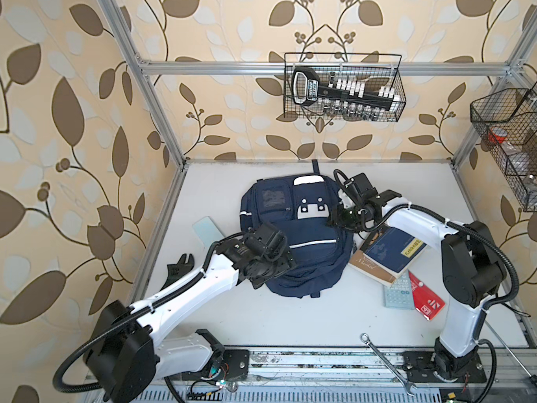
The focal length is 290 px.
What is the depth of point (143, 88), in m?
0.977
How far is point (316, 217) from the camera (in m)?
1.019
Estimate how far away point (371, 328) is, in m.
0.824
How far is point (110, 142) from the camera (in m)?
0.833
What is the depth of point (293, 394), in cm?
71.8
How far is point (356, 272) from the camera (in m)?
0.904
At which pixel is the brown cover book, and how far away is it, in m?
(362, 264), 0.911 m
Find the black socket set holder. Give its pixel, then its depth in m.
(346, 99), 0.876 m
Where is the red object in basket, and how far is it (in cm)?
(497, 136), 82.3 cm
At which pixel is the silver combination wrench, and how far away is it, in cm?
(365, 337), 79.7 cm
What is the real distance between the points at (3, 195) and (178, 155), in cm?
70.2
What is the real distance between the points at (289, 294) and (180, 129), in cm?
76.6
